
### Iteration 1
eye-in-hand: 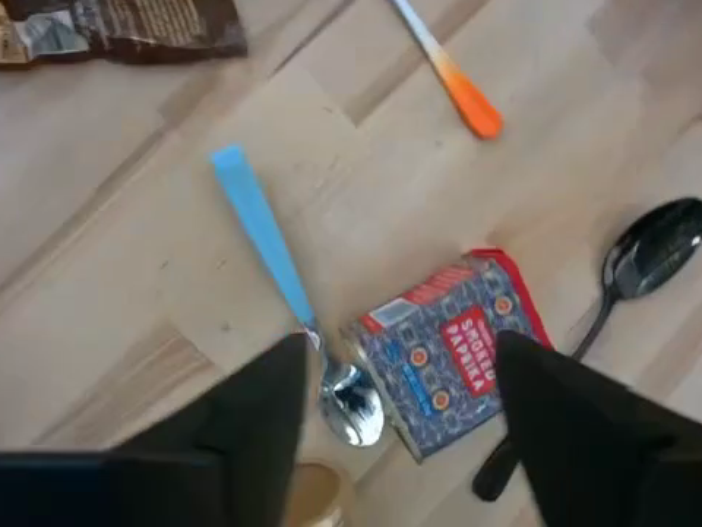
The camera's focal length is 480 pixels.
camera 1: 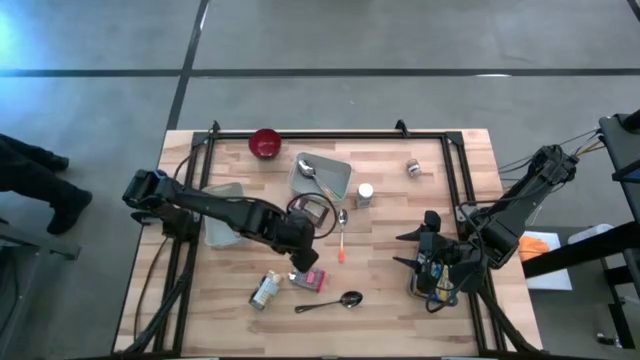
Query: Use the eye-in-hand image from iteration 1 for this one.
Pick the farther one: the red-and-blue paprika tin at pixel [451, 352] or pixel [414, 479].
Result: Pixel [414, 479].

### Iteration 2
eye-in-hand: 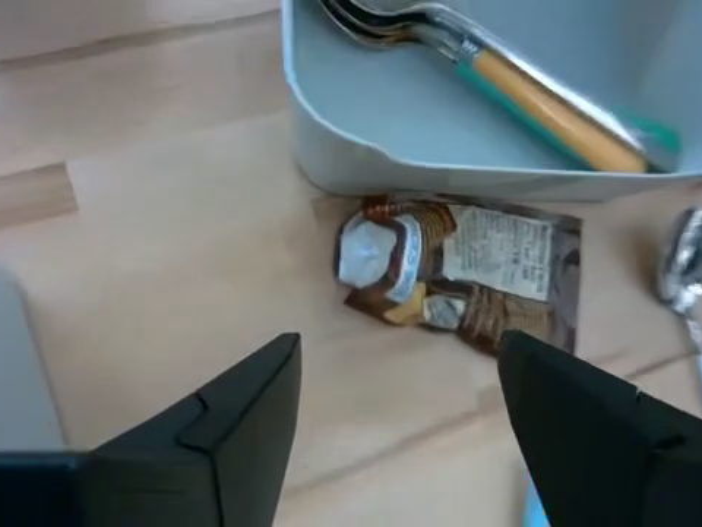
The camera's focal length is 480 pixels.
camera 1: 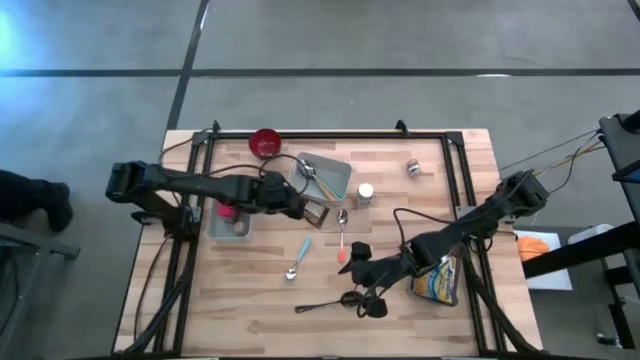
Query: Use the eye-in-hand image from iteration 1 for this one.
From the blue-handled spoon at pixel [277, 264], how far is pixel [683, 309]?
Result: 25.1 centimeters.
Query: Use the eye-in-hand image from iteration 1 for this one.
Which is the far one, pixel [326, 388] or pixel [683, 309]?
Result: Pixel [683, 309].
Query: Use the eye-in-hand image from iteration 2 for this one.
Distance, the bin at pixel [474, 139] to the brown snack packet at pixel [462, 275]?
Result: 7.1 centimeters.
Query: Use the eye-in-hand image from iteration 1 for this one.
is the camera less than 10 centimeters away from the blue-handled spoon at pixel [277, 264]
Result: Nope.
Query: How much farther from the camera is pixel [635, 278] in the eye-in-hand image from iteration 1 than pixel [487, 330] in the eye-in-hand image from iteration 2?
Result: 4.5 centimeters.
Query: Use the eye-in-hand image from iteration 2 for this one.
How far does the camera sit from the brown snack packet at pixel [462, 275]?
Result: 21.0 centimeters.
